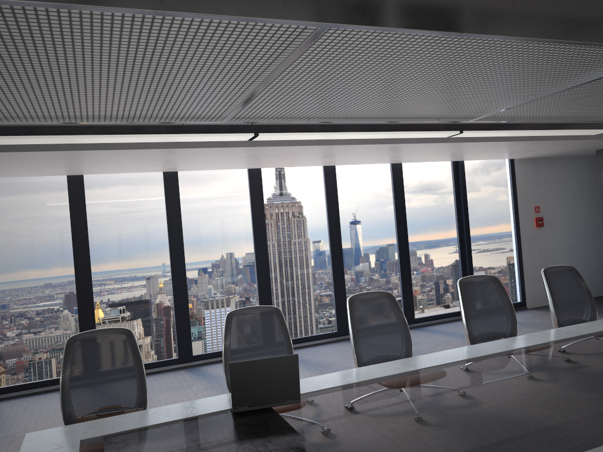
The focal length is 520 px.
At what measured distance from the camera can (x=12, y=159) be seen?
483 cm

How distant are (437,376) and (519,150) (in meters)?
5.43

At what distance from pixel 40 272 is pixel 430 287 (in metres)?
5.58

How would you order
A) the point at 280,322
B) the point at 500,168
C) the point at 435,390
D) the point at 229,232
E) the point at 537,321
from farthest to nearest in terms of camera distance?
the point at 500,168
the point at 537,321
the point at 229,232
the point at 280,322
the point at 435,390

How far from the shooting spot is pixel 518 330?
7335mm

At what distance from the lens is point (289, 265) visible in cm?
742

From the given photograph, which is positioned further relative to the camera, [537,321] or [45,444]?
[537,321]

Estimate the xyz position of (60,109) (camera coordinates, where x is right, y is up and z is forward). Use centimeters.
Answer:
(-108, 52, 234)

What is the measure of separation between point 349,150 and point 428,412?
157 inches

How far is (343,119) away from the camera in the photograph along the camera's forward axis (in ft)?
10.1

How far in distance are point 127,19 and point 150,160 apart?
4251mm

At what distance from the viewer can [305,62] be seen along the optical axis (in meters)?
1.97

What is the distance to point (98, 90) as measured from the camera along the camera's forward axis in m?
2.11

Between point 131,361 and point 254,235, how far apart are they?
4.12 metres

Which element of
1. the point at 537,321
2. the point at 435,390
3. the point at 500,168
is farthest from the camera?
the point at 500,168

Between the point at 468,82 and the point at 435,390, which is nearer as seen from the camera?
the point at 468,82

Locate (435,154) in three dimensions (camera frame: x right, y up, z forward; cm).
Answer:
(184, 98, 716)

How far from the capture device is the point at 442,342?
702 centimetres

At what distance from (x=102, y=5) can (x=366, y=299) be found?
9.70 ft

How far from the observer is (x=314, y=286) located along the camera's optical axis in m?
7.55

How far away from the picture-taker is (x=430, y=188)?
8344mm

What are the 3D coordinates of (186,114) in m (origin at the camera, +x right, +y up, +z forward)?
(-0.58, 0.57, 2.65)
